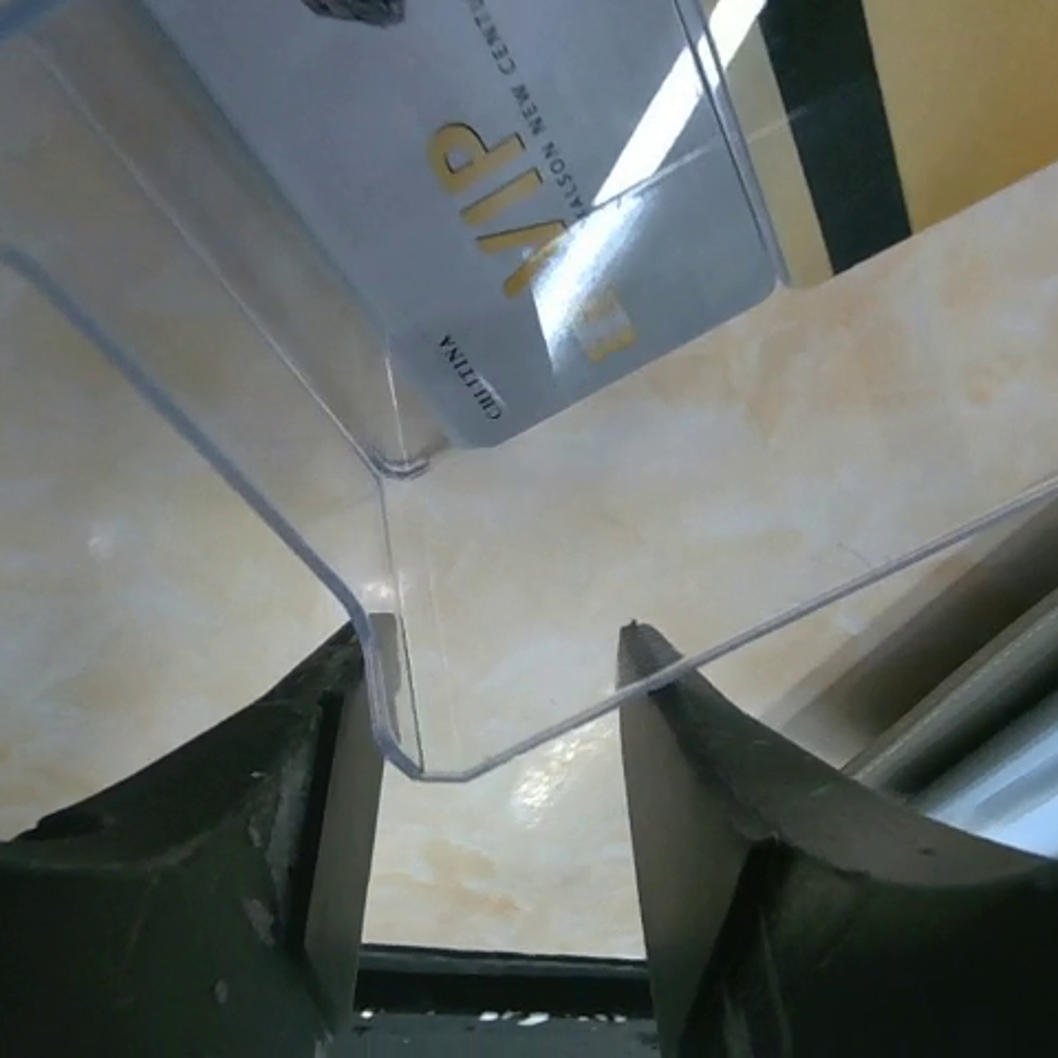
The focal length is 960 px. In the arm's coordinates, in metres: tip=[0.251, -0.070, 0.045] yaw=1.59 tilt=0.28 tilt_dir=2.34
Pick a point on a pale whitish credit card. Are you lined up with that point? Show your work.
Pale whitish credit card: at (452, 133)
Spot straight below the gripper: (459, 516)
Gap right in the image ≈ -0.001 m
Gap up in the image ≈ 0.070 m
Image right, in the arm's axes = (cos(yaw), sin(yaw)) = (cos(1.59), sin(1.59)) = (-0.019, 1.000)
Image up, in the arm's axes = (-sin(yaw), cos(yaw)) = (-1.000, -0.019)
Move = gap right · image right + gap up · image up = -0.001 · (-0.019, 1.000) + 0.070 · (-1.000, -0.019) = (-0.070, -0.002) m
Goal = tip + move = (0.251, -0.070) + (-0.070, -0.002) = (0.181, -0.072) m
Length of the move = √((-0.070)² + (-0.002)²) = 0.070 m
Lined up (within 0.02 m)? 0.070 ≥ 0.02, so no
